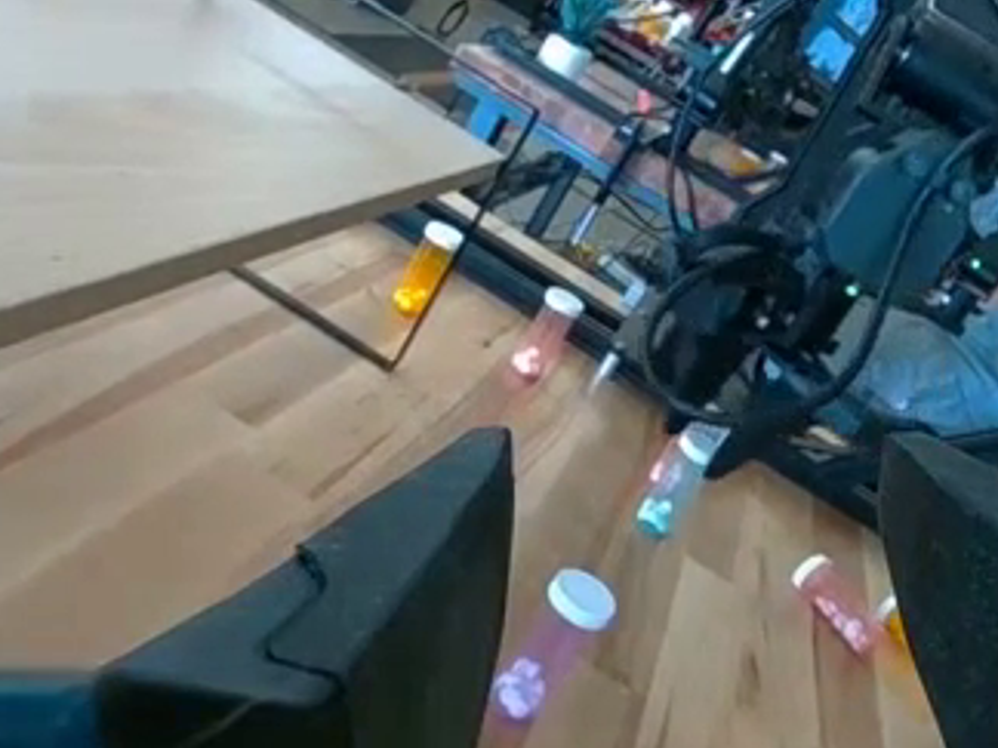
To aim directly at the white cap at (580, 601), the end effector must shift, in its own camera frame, down.
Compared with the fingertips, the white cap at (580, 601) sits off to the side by 0.028m to the left.
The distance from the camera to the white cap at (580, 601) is 0.378m.
